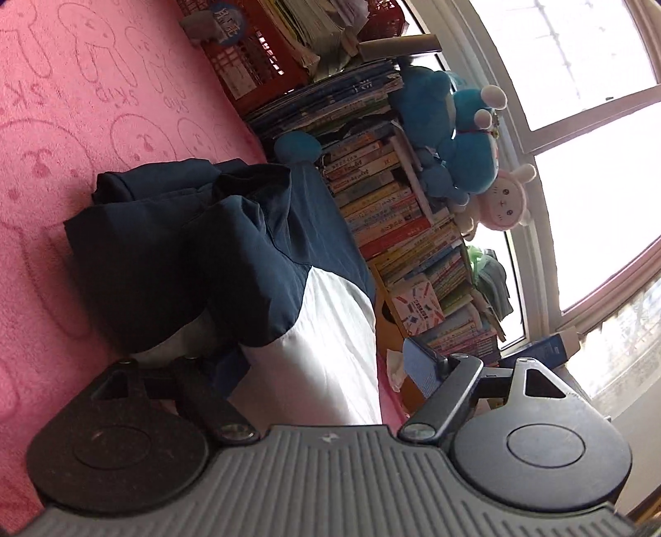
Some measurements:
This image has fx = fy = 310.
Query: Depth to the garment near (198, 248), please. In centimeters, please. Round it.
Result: 10 cm.
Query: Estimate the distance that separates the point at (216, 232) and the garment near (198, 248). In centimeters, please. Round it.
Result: 1 cm.
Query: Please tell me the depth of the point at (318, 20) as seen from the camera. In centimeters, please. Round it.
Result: 35 cm.
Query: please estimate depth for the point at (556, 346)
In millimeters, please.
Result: 732 mm.
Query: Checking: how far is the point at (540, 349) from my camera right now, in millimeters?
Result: 752 mm.
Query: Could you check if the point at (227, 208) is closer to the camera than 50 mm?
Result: No.
